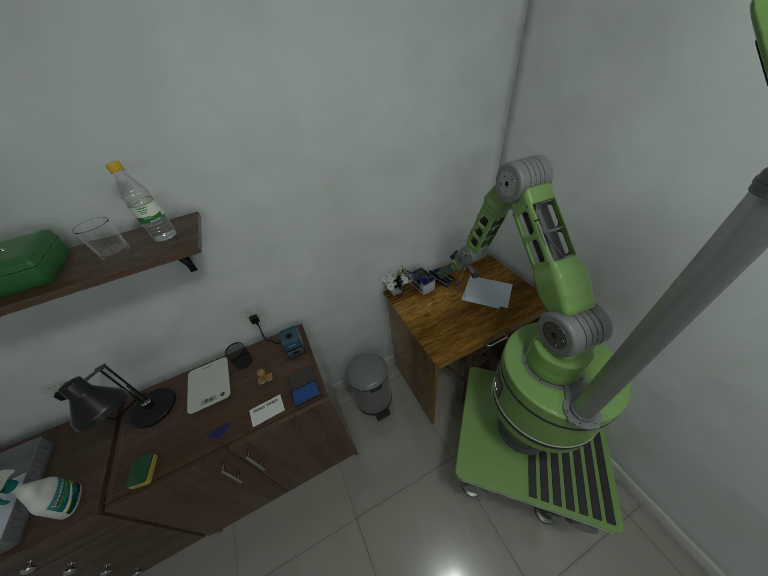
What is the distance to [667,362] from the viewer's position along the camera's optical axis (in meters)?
1.065

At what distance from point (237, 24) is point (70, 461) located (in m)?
1.597

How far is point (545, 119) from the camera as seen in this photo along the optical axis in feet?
3.726

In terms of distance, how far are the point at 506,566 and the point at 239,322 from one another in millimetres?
1661

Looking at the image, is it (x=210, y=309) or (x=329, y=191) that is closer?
(x=329, y=191)

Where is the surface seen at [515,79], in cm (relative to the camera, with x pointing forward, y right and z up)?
(118.6, 54.7, 86.7)

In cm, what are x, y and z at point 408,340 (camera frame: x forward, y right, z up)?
(154.9, 13.3, -28.5)

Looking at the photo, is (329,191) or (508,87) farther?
(508,87)

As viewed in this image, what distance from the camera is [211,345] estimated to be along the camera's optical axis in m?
1.311

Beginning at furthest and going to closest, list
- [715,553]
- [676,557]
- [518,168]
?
[676,557], [715,553], [518,168]

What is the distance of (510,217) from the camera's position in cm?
149.6

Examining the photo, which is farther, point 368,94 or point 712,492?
point 712,492

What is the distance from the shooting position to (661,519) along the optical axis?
1335 millimetres

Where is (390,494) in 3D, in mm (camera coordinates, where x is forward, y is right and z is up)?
(1550, 35, -1122)

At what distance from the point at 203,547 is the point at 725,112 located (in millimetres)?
2627

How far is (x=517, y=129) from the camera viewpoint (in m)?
1.265

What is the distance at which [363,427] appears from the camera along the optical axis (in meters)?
1.815

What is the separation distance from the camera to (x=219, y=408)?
3.839 feet

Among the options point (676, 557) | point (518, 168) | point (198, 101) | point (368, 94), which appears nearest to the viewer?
point (518, 168)

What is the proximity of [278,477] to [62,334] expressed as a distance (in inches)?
41.12

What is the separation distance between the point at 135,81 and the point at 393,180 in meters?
0.838

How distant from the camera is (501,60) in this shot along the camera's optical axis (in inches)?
43.97

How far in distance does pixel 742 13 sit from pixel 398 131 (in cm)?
88.2
